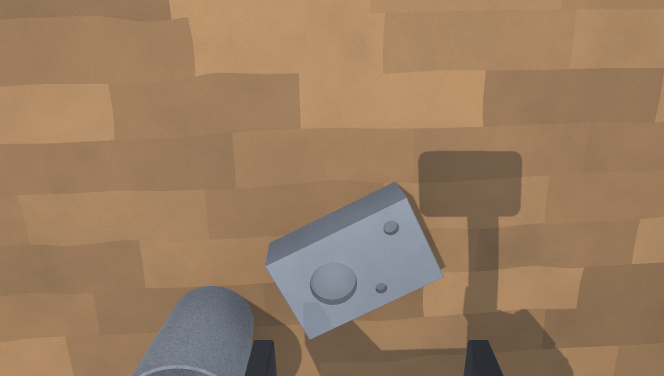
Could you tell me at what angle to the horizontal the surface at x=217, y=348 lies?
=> About 87 degrees
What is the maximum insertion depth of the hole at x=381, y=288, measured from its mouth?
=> About 0.4 centimeters
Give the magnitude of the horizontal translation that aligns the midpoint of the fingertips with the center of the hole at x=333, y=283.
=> About 1.0 centimeters
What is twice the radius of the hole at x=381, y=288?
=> About 0.6 centimeters
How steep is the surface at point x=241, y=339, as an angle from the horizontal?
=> About 87 degrees
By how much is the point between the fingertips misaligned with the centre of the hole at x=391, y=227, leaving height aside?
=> About 3.3 centimeters
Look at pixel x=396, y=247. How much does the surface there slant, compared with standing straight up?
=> About 90 degrees
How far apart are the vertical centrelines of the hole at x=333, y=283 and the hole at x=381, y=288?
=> About 2.3 centimeters
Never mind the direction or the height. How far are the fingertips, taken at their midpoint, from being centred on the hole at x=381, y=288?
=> About 1.3 centimeters
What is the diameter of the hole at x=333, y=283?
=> About 2.2 centimeters
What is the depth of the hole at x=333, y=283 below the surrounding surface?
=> About 0.5 centimeters
